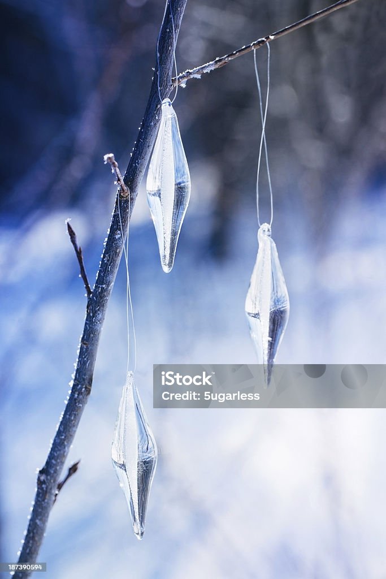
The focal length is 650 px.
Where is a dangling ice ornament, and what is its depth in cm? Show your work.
Location: (169, 185)
Edge pixels: (167, 98), (167, 272)
Size in the image = 272 - 98 = 174 px
Actual size: about 10.0 cm
Distance from the camera = focal length * actual size / size in the image = 650 * 10.0 / 174 = 37.4 cm
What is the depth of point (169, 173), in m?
0.372
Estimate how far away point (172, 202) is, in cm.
37.4
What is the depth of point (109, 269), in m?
0.401
